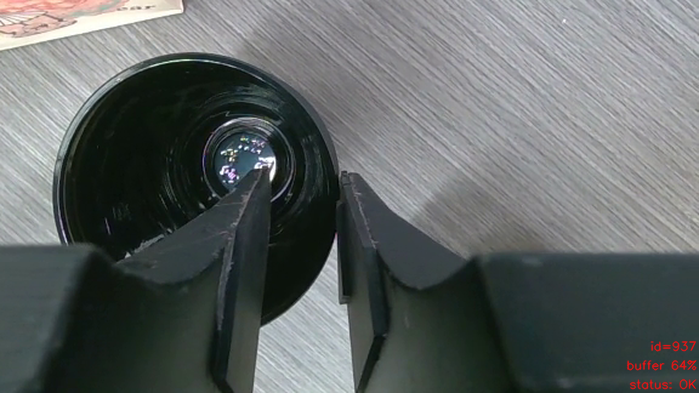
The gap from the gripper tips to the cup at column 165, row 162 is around 7 cm.
